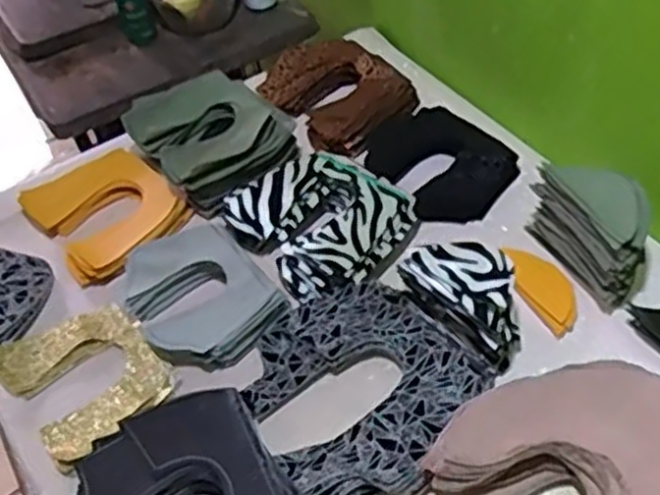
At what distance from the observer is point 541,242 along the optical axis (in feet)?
2.509

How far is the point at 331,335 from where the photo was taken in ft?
2.253

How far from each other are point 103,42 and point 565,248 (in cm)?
71.7

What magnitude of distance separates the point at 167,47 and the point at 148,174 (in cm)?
30.9

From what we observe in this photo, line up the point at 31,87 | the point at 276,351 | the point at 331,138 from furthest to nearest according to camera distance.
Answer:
1. the point at 31,87
2. the point at 331,138
3. the point at 276,351

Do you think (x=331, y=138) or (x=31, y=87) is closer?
(x=331, y=138)

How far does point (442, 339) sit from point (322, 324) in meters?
0.109

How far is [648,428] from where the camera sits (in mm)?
572

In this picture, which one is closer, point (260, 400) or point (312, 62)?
point (260, 400)

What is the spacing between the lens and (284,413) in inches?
26.38

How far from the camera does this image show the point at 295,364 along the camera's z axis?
2.238 feet

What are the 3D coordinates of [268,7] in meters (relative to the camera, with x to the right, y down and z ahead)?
(-0.086, -0.338, 1.130)

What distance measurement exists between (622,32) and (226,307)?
1.375ft

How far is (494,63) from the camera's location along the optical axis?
847 millimetres

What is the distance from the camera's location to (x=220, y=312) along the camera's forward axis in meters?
0.712

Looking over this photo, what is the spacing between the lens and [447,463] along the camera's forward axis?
571 millimetres

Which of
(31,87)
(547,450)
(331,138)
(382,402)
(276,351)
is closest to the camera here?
(547,450)

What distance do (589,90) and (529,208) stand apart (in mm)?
133

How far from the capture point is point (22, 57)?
3.674ft

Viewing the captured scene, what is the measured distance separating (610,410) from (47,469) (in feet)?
1.514

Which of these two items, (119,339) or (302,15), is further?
(302,15)

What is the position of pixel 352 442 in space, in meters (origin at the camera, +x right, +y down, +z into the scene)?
(0.018, 0.156, 0.620)

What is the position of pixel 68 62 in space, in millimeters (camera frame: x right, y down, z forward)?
(-350, -247, 1078)
